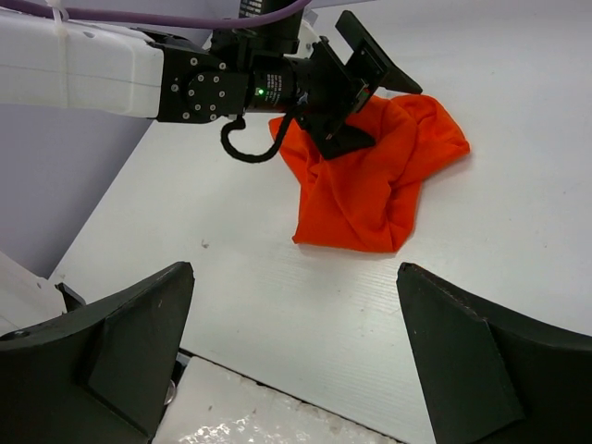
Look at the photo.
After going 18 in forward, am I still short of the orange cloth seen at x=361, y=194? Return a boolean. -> False
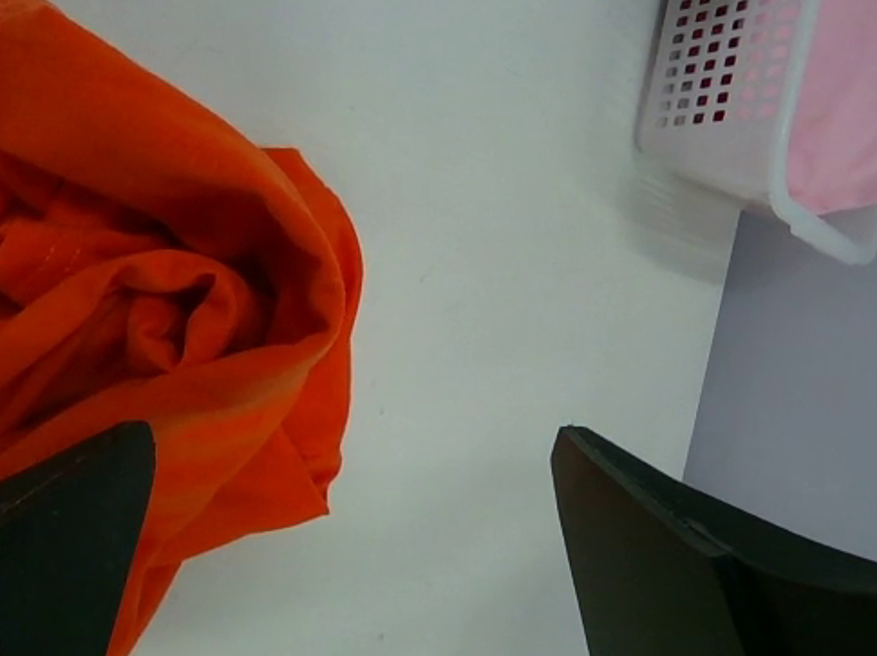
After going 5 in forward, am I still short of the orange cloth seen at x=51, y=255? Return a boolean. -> False
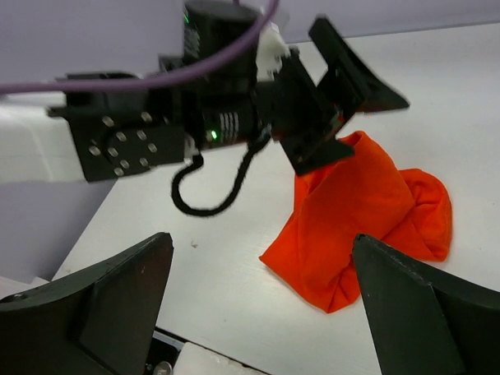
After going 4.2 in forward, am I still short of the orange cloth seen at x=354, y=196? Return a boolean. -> True
